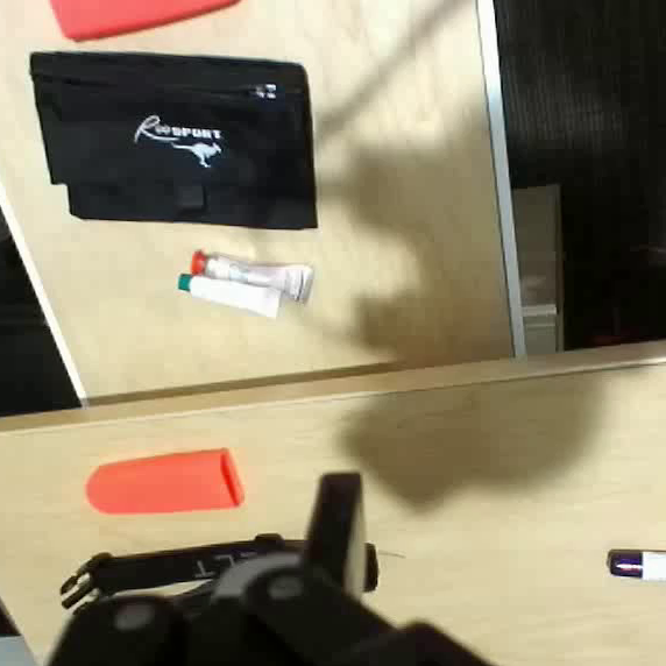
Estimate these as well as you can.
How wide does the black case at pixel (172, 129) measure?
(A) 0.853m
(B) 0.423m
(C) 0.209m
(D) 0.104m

D

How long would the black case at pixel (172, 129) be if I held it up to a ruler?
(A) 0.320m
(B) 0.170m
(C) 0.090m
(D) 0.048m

B

